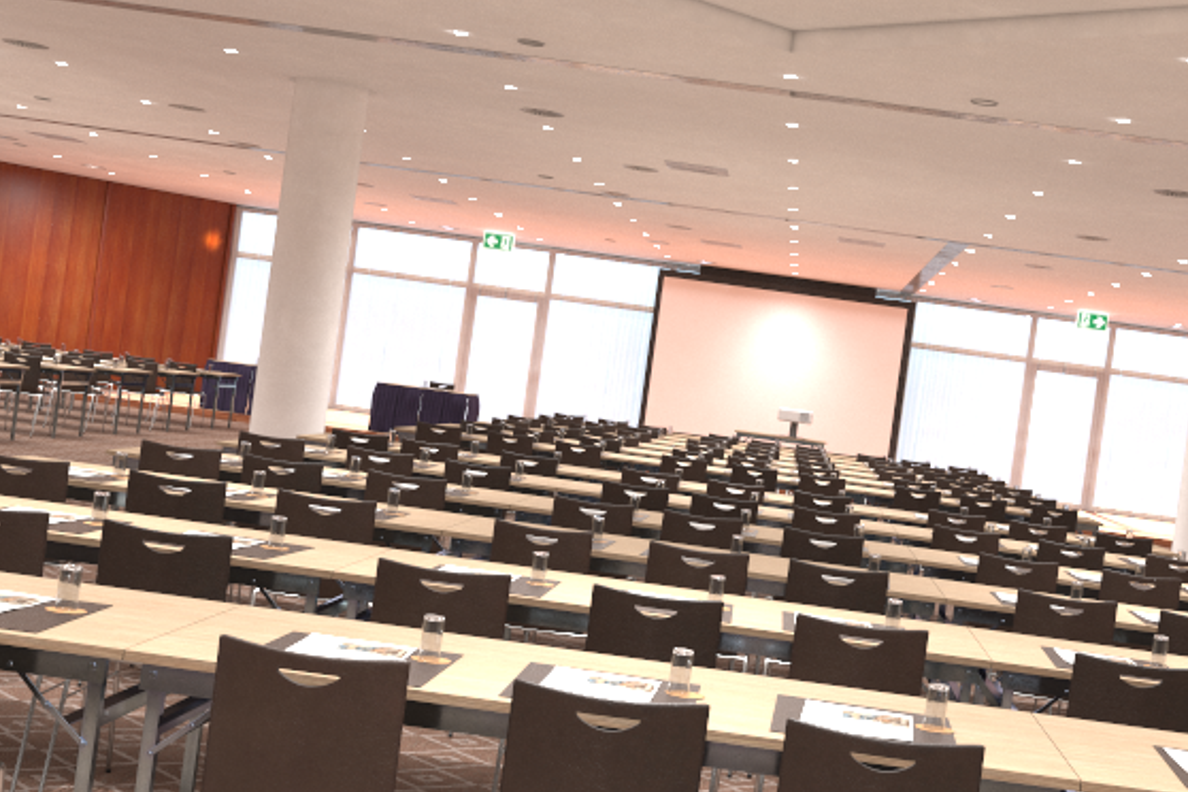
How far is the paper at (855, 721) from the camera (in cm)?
481.4
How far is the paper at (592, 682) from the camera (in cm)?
482.0
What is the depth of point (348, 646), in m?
4.83
